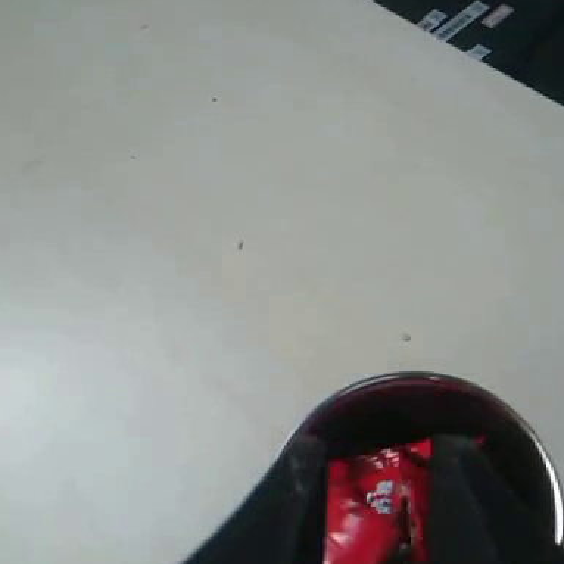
Relative to where the gripper currently aims, the red candy @ [360, 548] lies 0.4 centimeters to the left and 2.7 centimeters down.
From where the picture was taken, the red candy @ [360, 548] is about 14.7 centimeters away.
